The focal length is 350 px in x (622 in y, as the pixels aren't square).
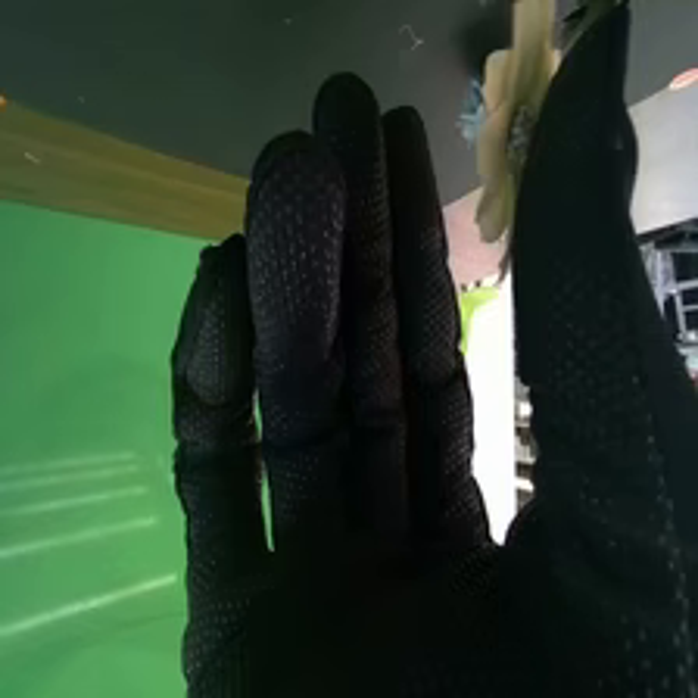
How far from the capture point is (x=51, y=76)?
179 millimetres

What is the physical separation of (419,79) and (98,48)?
0.160 metres

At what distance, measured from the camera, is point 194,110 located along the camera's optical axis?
0.208 metres

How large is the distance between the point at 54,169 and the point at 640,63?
36.8 centimetres

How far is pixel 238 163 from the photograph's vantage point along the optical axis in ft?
0.832

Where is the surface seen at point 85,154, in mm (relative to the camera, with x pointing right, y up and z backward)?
(-180, 73, -236)

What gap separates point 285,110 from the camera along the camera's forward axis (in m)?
0.209

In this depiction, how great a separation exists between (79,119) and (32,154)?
57 millimetres

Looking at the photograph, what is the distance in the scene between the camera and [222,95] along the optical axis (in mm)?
198

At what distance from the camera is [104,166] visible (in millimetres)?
248

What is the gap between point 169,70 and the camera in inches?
7.16

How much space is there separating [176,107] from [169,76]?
2.0 centimetres

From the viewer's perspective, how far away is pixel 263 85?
193 mm

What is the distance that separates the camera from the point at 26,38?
0.530 feet

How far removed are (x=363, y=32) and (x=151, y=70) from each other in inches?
4.35

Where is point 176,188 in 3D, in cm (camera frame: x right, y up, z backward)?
(-14.2, 7.2, -28.2)

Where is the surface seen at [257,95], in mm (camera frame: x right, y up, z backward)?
(-54, 80, -198)

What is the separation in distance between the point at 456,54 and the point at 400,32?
0.032m
